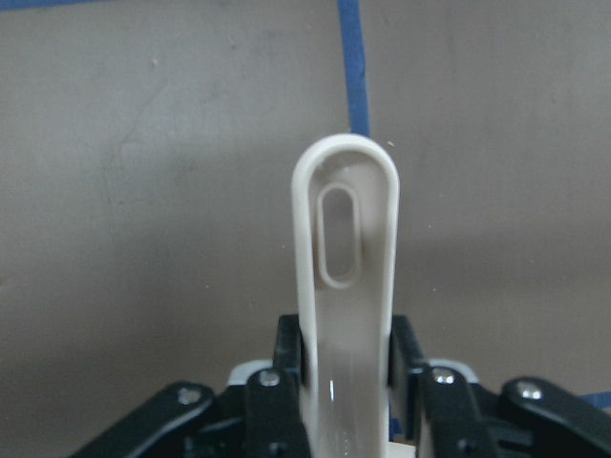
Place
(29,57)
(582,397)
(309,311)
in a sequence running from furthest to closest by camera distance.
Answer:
1. (582,397)
2. (29,57)
3. (309,311)

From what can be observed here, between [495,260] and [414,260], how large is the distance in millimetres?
44

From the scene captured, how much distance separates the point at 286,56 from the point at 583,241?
0.600ft

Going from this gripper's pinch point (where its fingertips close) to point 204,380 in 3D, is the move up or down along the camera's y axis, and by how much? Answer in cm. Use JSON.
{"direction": "down", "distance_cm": 4.2}

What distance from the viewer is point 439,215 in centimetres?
23.2

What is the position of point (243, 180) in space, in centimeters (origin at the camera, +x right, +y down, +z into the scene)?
(-3.5, -2.4, 22.5)

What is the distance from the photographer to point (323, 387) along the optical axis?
161 millimetres

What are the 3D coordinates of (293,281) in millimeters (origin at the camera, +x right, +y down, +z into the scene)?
(-10, 28, 232)

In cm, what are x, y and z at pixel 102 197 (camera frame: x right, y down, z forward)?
(-10.5, -1.5, 22.3)

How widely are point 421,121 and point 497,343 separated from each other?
0.126m

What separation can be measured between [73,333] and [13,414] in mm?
56

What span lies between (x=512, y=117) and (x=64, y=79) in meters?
0.223

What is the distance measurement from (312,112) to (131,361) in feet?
0.522

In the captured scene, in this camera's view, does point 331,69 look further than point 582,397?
No

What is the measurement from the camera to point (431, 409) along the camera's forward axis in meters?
0.096

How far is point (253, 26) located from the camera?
0.217 meters

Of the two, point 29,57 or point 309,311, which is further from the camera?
point 29,57

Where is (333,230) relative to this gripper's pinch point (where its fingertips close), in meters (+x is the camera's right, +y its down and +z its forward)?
(-0.001, -0.037, 0.069)

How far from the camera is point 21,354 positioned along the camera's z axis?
0.230 metres

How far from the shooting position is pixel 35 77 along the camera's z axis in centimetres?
21.5

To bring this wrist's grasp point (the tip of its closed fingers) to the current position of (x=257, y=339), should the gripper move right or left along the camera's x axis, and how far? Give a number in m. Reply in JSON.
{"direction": "left", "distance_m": 0.041}

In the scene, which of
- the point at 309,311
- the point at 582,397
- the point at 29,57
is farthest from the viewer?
the point at 582,397

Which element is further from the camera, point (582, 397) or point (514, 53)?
point (582, 397)

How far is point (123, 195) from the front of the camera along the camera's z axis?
0.223m

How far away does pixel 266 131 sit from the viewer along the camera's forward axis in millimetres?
223

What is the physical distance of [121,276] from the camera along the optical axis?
228mm

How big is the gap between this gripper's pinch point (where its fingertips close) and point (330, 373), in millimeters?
14
